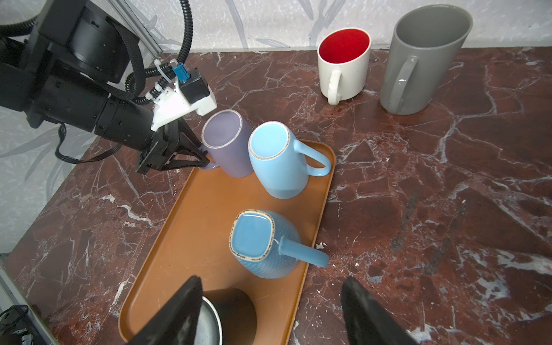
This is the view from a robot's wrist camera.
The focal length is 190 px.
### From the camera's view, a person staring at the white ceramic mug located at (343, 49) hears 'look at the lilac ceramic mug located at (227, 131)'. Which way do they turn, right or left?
Left

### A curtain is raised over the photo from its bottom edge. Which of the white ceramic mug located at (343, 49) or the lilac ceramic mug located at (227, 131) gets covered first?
The lilac ceramic mug

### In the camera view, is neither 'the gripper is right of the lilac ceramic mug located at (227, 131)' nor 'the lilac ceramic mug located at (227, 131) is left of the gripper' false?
Yes

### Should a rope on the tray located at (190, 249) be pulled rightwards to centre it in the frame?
Yes

